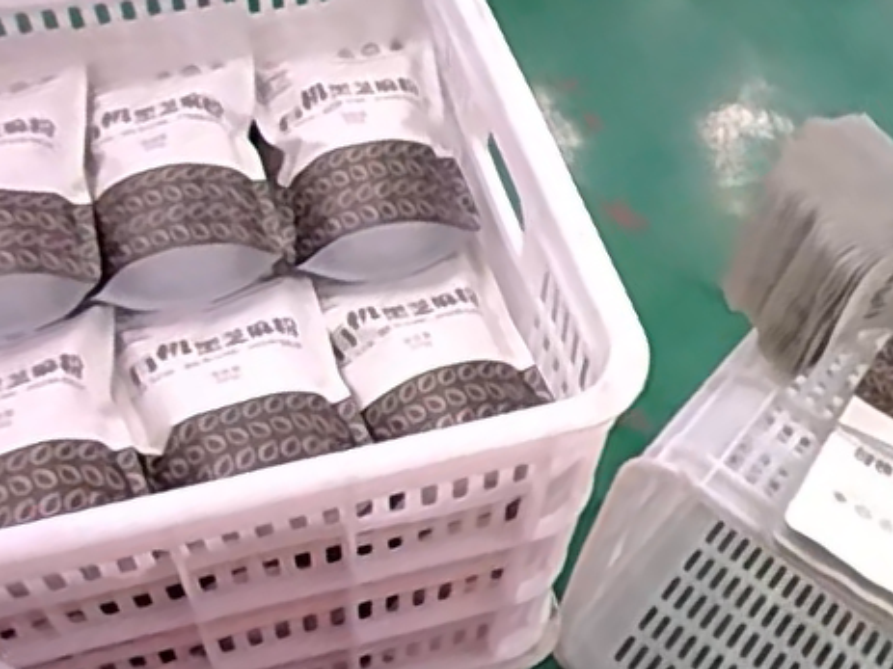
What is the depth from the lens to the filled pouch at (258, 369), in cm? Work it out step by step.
Edges: (131, 408), (335, 356)
True size across the line of sight: about 11.5 cm
Size in the image = sqrt((335 - 131)^2 + (408 - 356)^2) = 211 px
Focal length: about 1070 px
Distance = focal length * true size / size in the image = 1070 * 11.5 / 211 = 58.3 cm
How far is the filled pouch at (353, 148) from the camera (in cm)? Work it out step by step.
Edges: (333, 51), (397, 279)
True size across the line of sight: about 15.1 cm
Size in the image = sqrt((397 - 333)^2 + (279 - 51)^2) = 237 px
Distance = focal length * true size / size in the image = 1070 * 15.1 / 237 = 68.2 cm
